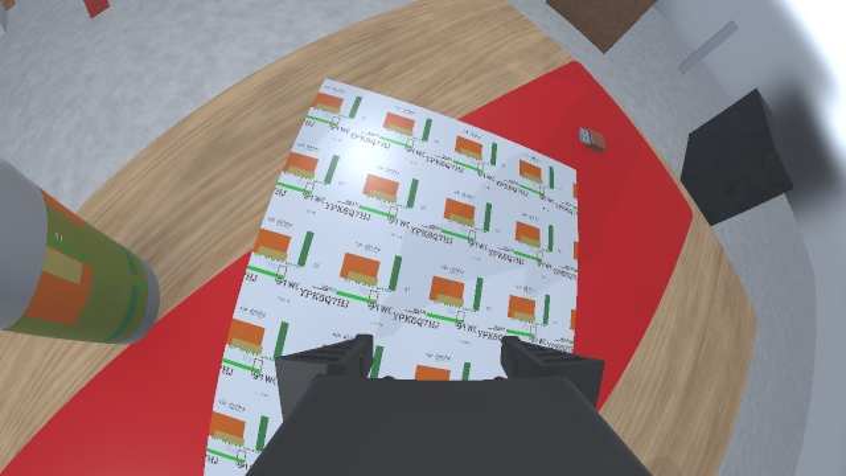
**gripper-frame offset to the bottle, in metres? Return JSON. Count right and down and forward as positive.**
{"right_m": -0.124, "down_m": -0.047, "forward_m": -0.088}

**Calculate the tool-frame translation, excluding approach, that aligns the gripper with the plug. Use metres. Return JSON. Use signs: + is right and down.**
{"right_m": 0.143, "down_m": -0.135}

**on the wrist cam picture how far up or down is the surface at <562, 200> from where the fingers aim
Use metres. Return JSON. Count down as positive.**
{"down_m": -0.079}

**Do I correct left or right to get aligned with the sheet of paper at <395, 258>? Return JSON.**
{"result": "left"}

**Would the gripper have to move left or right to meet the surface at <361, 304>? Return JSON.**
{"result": "left"}

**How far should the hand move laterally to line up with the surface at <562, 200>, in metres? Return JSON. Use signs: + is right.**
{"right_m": 0.099}

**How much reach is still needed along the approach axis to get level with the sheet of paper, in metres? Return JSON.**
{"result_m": 0.037}

